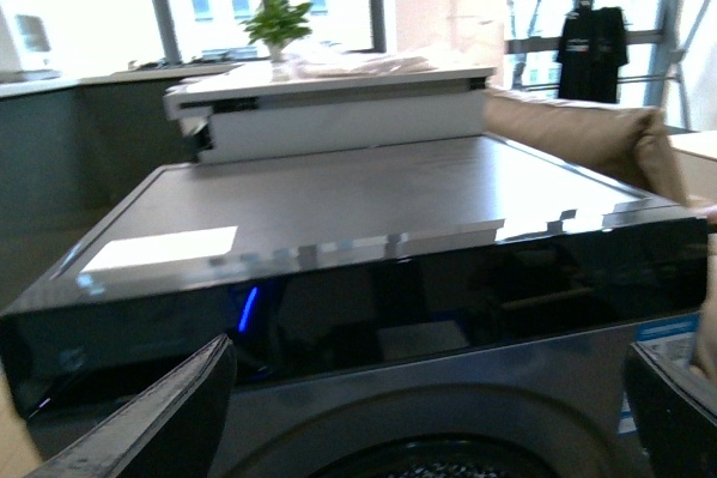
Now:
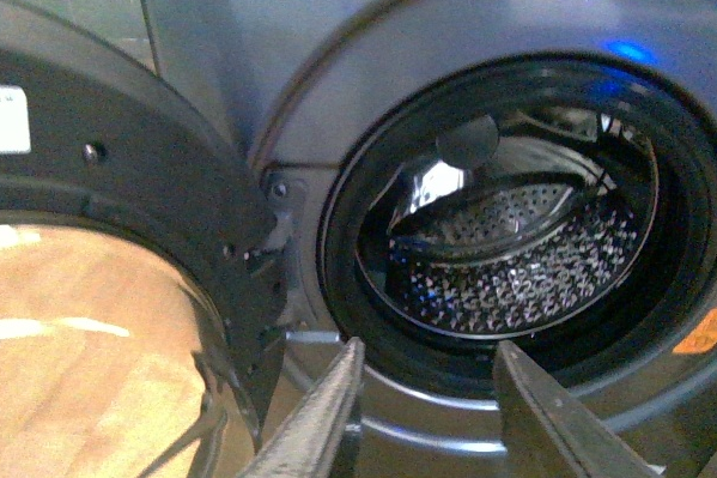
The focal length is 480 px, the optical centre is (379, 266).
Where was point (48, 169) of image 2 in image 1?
out of view
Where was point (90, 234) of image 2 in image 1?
out of view
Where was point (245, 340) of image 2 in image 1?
out of view
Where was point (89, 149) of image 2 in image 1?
out of view
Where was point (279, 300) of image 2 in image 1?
out of view
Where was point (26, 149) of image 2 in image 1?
out of view
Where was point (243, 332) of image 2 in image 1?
out of view
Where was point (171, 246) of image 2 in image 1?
out of view
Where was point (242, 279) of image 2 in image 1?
out of view
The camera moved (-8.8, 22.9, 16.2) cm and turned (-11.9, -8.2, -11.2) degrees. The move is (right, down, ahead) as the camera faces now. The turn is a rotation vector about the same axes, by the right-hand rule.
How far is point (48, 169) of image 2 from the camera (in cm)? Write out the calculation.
In image 1: out of view, so can't triangulate
Depth ≈ 21.9 cm
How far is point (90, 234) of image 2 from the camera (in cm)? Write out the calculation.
In image 1: out of view, so can't triangulate
Depth ≈ 24.0 cm
